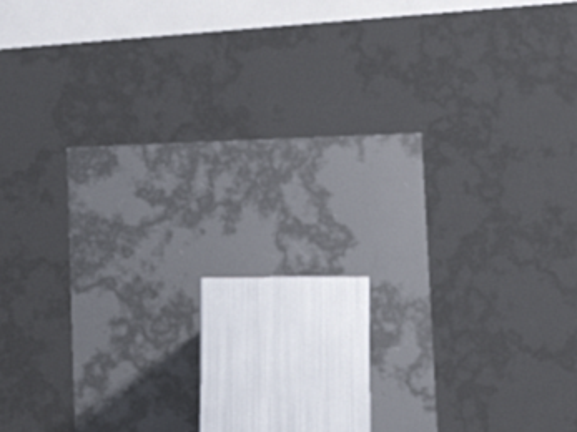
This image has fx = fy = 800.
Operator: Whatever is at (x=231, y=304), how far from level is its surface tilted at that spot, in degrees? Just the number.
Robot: 0
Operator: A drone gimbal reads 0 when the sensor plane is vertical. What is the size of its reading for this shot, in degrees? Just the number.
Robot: 81
